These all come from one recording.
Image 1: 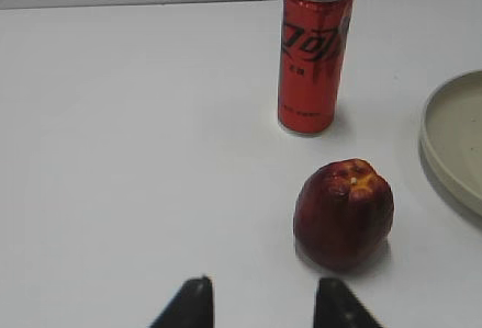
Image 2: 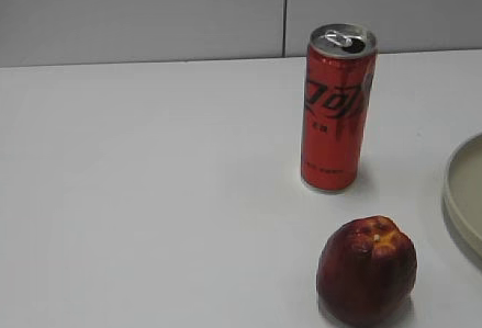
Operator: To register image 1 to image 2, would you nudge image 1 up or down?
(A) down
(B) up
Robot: (A)
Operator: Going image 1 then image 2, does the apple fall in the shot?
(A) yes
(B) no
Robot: (A)
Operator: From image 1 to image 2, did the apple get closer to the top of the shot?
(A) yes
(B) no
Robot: (B)
